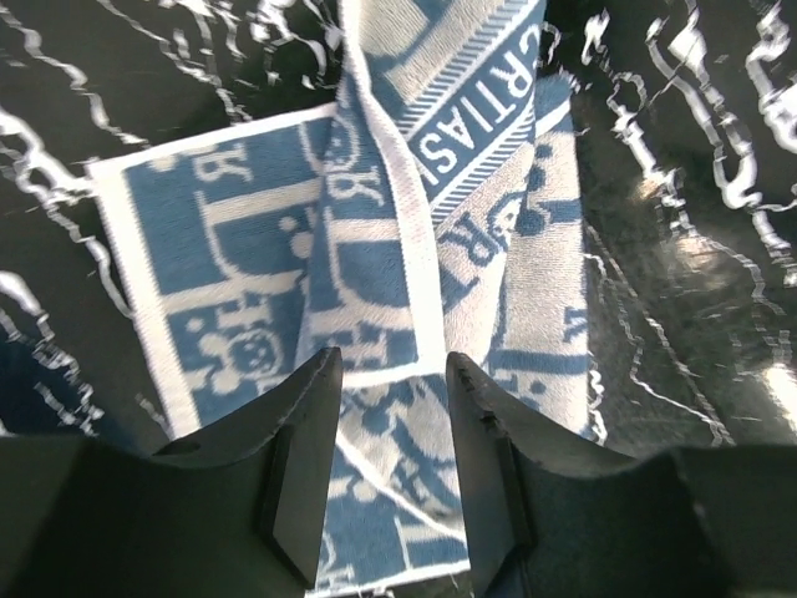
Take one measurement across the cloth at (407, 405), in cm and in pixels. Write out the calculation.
True size ~ 25.4 cm
Endpoints: (322, 107), (455, 570)
Size in pixels = sqrt((455 - 322)**2 + (570 - 107)**2) = 482 px
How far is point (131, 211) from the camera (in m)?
0.228
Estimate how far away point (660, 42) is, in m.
0.235
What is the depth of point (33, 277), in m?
0.231
